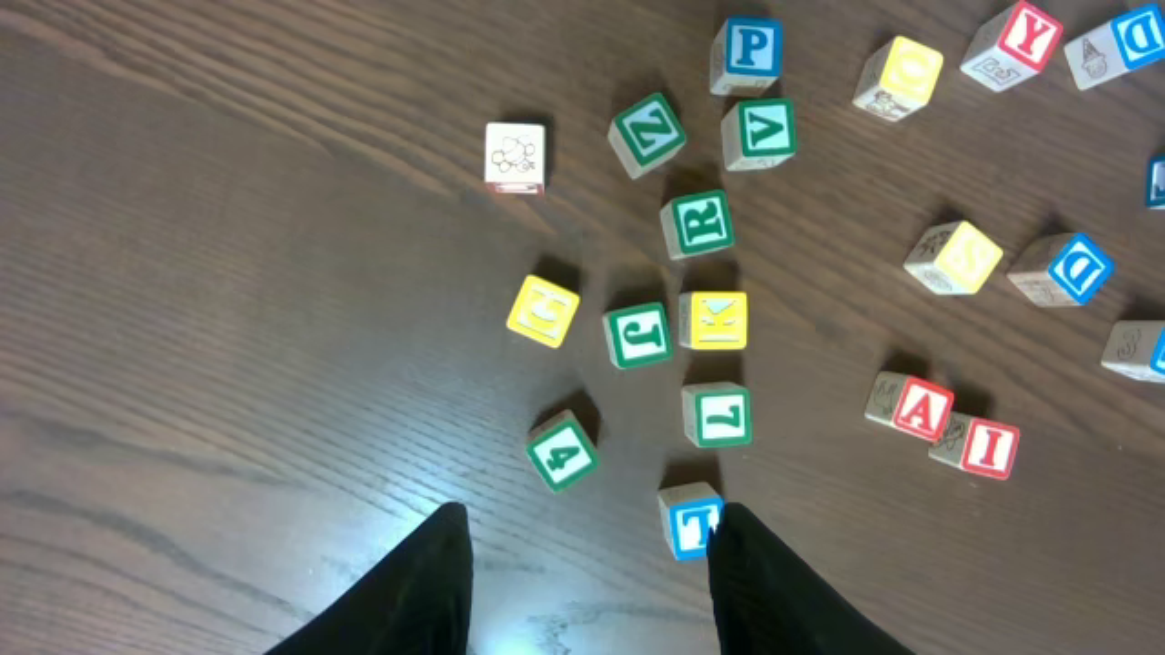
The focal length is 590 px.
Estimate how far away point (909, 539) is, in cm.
35.5
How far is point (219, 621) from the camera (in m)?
0.329
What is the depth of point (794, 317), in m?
0.346
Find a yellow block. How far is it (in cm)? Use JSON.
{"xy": [539, 315], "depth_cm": 30.8}
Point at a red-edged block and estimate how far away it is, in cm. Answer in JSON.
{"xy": [923, 406], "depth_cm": 32.3}
